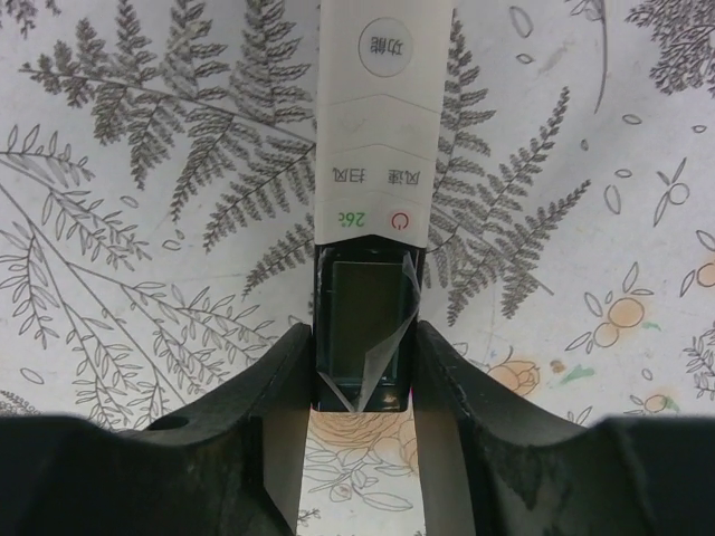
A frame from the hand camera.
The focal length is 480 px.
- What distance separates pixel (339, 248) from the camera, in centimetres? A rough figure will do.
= 12
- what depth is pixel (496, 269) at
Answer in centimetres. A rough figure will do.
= 15
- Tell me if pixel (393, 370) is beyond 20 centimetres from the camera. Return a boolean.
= False
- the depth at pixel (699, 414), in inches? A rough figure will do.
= 7
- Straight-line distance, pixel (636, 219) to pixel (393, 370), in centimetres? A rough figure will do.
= 9
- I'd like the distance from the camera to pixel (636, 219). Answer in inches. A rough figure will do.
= 6
